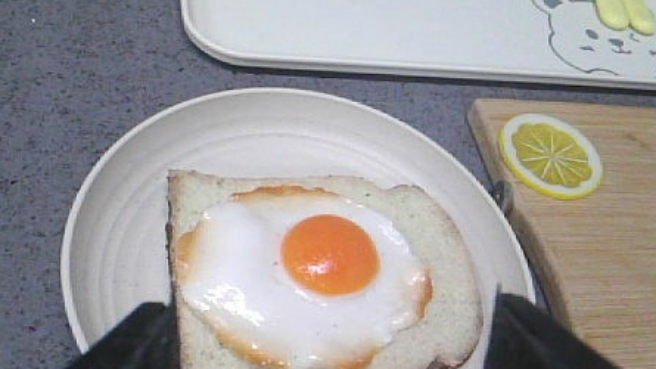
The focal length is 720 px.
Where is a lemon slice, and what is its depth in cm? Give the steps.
Location: (546, 152)
Edge pixels: (501, 129), (599, 183)
Apparent size = √((599 − 501)² + (183 − 129)²) = 112 px
Physical size ≈ 5.9 cm
Depth = focal length × physical size ÷ apparent size = 720 × 5.9 ÷ 112 = 37.9 cm
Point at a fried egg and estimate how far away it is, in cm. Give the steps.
Location: (304, 281)
Edge pixels: (231, 196), (372, 357)
Apparent size = √((372 − 231)² + (357 − 196)²) = 214 px
Physical size ≈ 9.0 cm
Depth = focal length × physical size ÷ apparent size = 720 × 9.0 ÷ 214 = 30.3 cm
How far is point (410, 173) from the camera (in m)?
0.363
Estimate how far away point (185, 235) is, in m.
0.295
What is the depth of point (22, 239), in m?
0.304
